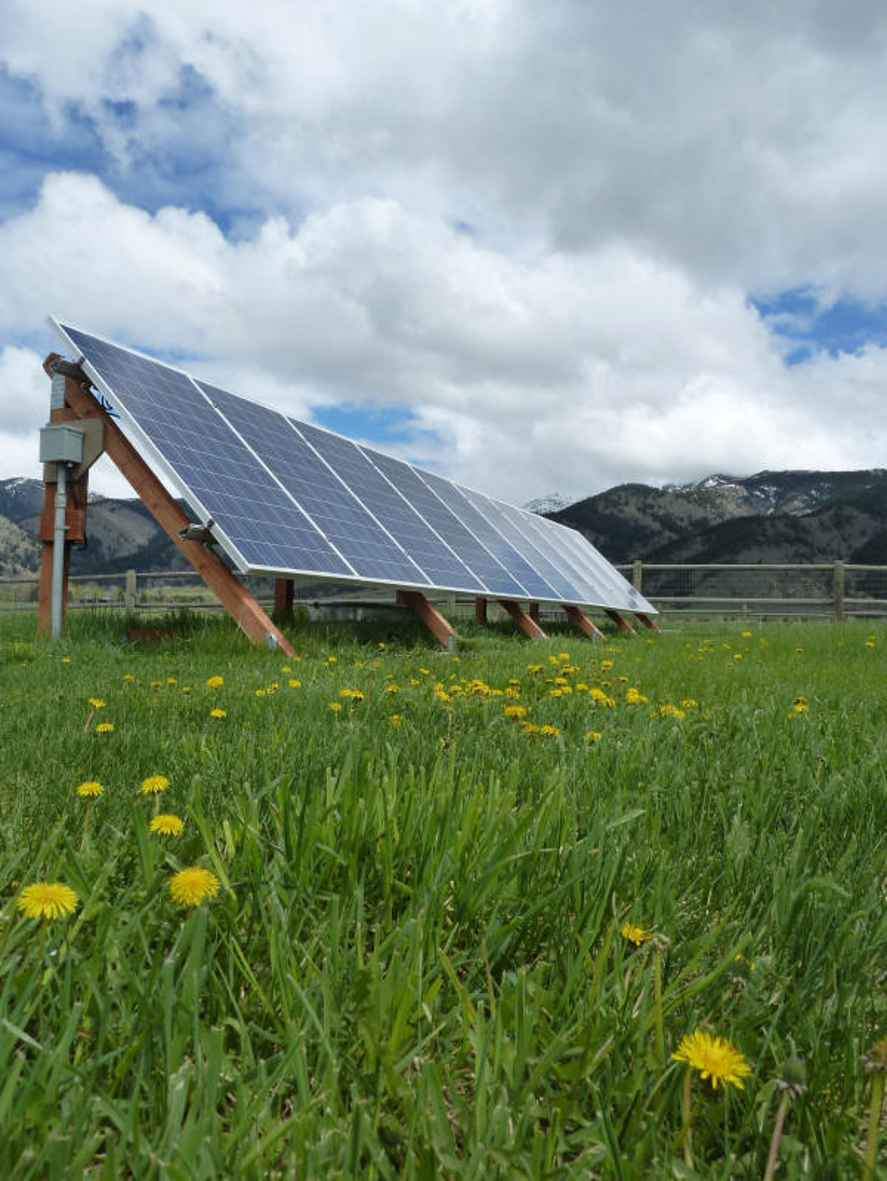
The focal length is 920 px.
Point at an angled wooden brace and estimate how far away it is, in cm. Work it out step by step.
Location: (175, 522)
Edges: (48, 356), (287, 655)
Size in pixels = √((287 − 48)² + (655 − 356)²) = 383 px
Actual size ≈ 192.6 cm
Depth = focal length × actual size / size in pixels = 920 × 192.6 / 383 = 462.6 cm
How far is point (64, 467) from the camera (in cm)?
521.6
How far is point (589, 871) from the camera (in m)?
1.740
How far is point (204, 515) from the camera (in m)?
4.279
